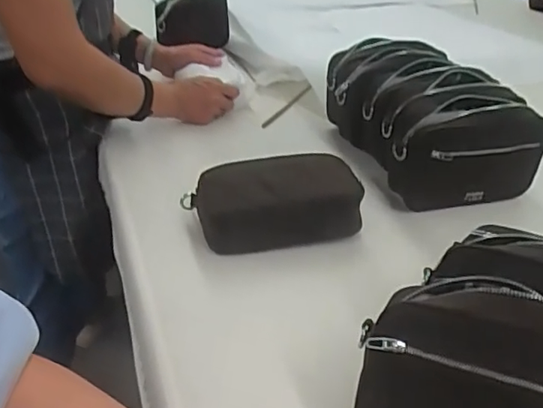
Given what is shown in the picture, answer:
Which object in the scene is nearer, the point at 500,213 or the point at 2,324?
the point at 2,324

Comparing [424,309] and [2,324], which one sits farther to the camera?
[424,309]

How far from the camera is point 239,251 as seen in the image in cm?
65.2

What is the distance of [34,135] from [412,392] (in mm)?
703

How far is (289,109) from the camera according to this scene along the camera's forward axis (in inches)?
40.99

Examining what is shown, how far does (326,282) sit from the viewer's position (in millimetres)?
603

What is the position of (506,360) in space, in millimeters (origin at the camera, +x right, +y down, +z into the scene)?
(153, 102, 368)

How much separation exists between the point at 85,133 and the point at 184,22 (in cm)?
53.6

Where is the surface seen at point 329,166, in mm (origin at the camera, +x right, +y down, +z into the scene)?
(74, -47, 721)

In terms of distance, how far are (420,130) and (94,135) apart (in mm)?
507

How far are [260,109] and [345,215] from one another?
0.465 metres

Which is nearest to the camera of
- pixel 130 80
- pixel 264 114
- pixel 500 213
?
pixel 500 213

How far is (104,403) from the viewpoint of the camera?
1.113 feet

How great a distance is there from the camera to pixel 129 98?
85.2cm

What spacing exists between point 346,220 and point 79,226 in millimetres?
483

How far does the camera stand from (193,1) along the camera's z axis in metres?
1.276

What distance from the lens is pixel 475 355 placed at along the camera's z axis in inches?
14.77

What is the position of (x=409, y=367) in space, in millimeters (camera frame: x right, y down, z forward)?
(95, 113, 391)

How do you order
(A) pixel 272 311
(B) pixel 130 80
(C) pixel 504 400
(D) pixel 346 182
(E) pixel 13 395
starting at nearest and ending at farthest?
(E) pixel 13 395 → (C) pixel 504 400 → (A) pixel 272 311 → (D) pixel 346 182 → (B) pixel 130 80

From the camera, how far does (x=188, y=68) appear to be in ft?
3.606

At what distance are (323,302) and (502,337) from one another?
0.224m

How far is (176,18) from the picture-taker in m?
1.332
